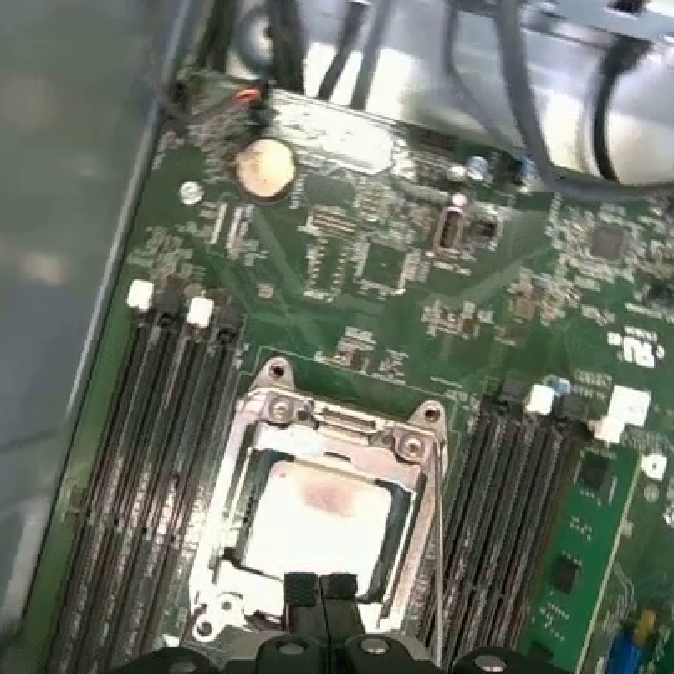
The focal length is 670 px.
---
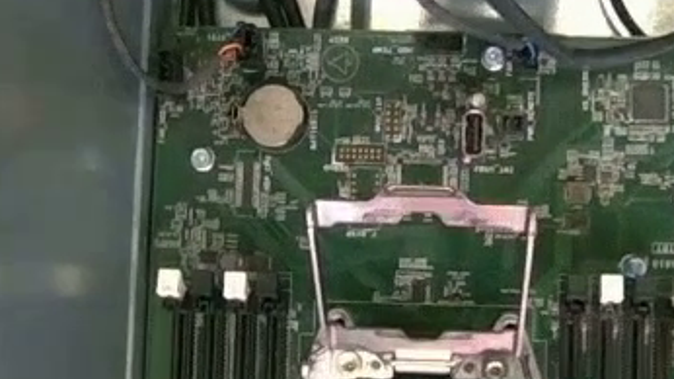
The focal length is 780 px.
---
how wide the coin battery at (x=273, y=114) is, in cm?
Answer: 2.2 cm
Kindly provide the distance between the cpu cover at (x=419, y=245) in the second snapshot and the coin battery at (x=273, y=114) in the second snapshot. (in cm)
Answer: 6.3 cm
